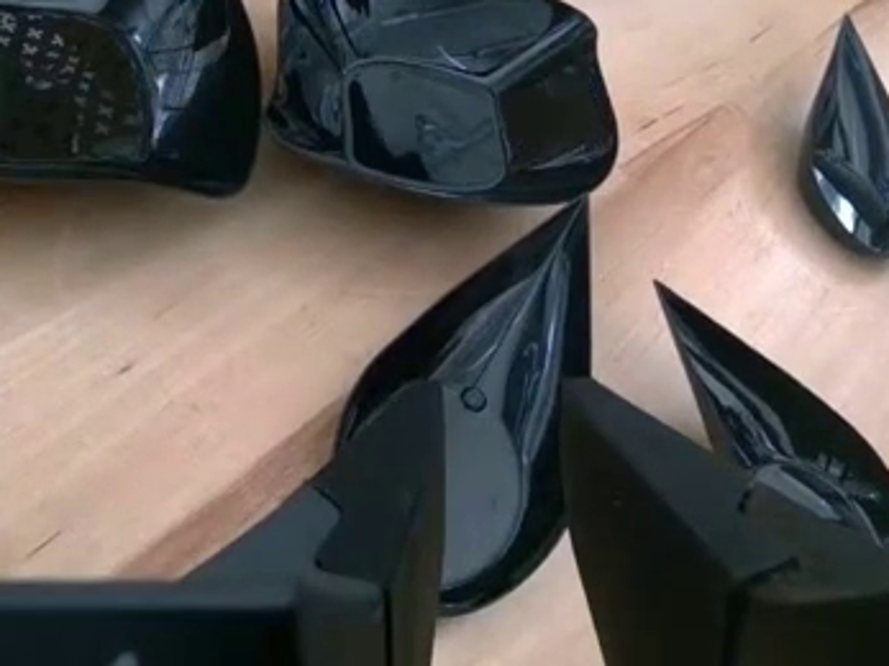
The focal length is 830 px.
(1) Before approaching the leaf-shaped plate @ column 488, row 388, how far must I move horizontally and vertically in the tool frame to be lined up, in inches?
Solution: right: 0.1 in, down: 1.0 in
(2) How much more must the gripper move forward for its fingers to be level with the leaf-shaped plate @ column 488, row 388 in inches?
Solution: 2.3 in
